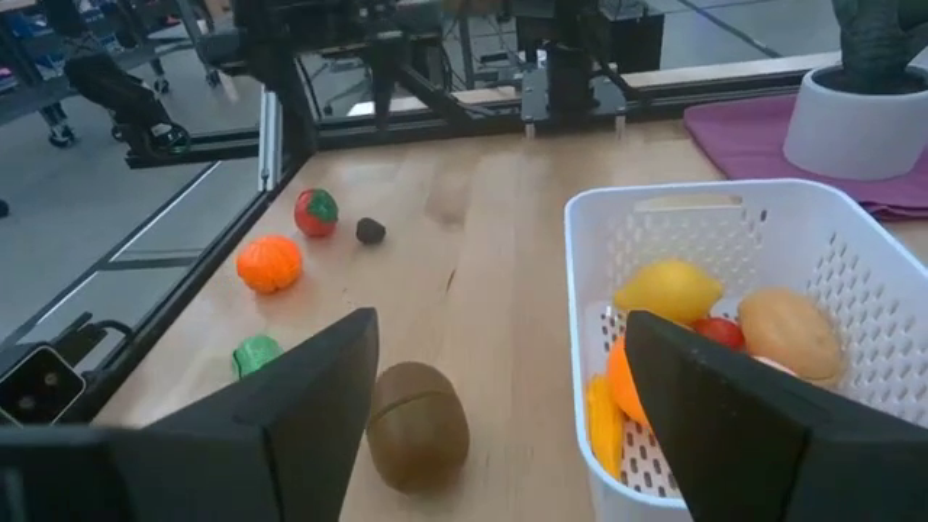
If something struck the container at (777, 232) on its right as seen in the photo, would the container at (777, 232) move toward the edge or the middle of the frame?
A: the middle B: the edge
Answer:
A
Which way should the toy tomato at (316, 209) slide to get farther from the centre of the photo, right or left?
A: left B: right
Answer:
A
